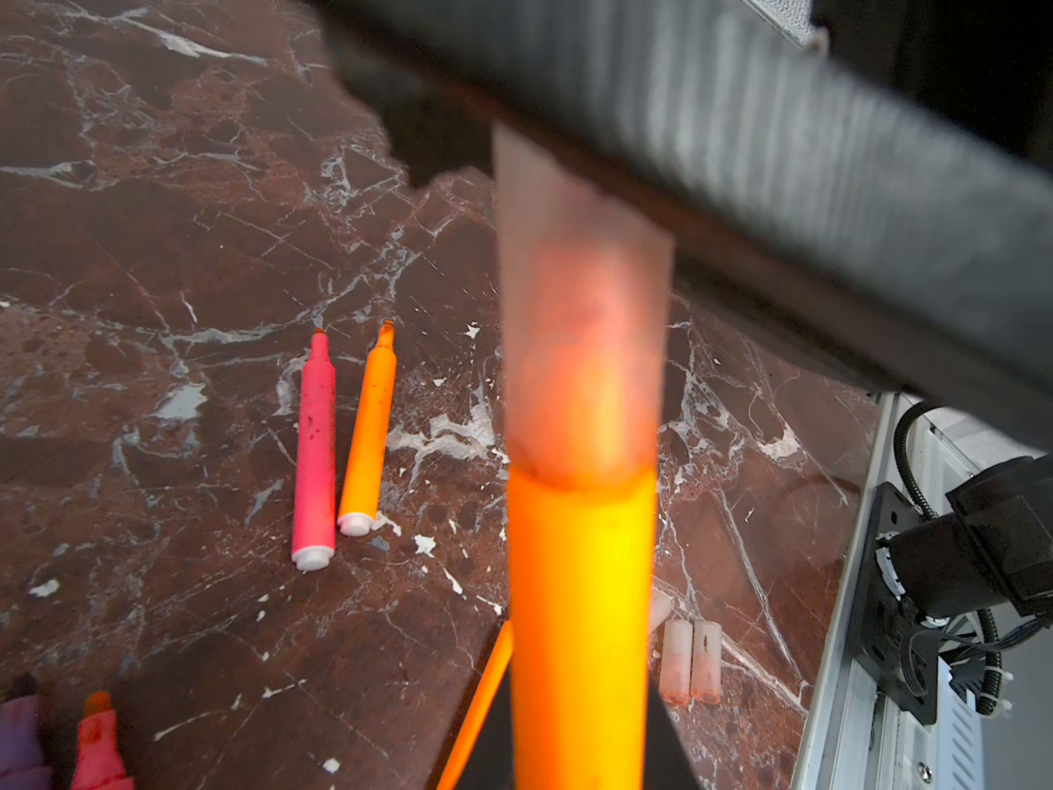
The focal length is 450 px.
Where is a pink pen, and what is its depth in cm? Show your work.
Pixel: (315, 451)
Edges: (312, 569), (323, 331)
Apparent span = sqrt((323 - 312)^2 + (569 - 331)^2) = 238 px
Real span ≈ 11.9 cm
Depth = focal length * real span / apparent span = 450 * 11.9 / 238 = 22.5 cm
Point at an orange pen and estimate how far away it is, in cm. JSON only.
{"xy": [360, 496], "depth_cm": 20.8}
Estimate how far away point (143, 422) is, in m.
0.195
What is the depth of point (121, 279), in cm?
22.3
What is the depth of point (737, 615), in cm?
28.7
